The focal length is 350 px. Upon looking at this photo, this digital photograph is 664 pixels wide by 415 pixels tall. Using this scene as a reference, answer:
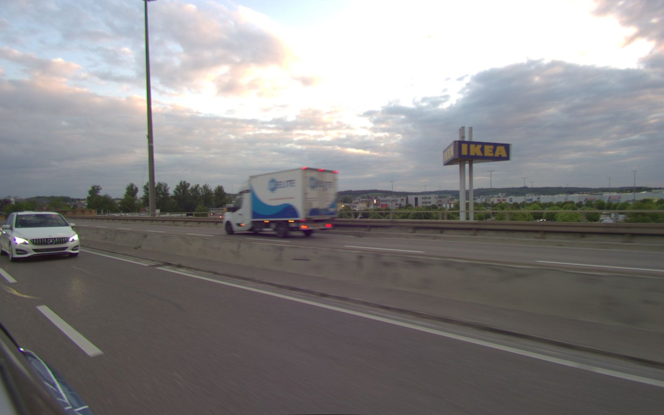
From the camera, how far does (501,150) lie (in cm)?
6502

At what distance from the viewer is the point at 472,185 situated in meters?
65.0

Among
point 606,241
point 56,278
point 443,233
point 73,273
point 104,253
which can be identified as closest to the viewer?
point 56,278

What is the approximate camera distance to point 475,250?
10650 millimetres

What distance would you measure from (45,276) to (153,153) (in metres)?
45.6

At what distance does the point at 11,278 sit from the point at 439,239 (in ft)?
44.5

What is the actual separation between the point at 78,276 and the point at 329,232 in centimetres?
1029

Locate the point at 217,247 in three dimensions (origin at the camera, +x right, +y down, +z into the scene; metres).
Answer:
(-2.99, 1.09, 9.43)

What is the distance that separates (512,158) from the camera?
65849 mm

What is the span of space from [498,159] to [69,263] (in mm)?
68334

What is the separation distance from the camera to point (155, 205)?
1927 inches

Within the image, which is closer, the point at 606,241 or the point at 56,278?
the point at 56,278

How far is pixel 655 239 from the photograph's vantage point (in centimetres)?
1055

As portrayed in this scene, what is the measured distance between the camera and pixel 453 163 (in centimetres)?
6914

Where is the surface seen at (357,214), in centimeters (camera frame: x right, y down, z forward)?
(134, 38, 1525)

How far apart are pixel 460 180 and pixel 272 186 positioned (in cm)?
5756

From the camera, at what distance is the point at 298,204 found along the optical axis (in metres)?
15.1

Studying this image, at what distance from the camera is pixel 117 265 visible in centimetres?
971

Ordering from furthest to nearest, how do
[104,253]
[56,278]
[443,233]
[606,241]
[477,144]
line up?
[477,144] → [443,233] → [104,253] → [606,241] → [56,278]

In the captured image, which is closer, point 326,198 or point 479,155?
point 326,198

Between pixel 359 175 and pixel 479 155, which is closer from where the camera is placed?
pixel 359 175

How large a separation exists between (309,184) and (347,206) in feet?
6.16

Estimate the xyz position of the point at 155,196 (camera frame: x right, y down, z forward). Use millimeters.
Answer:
(-24419, -1374, 49008)
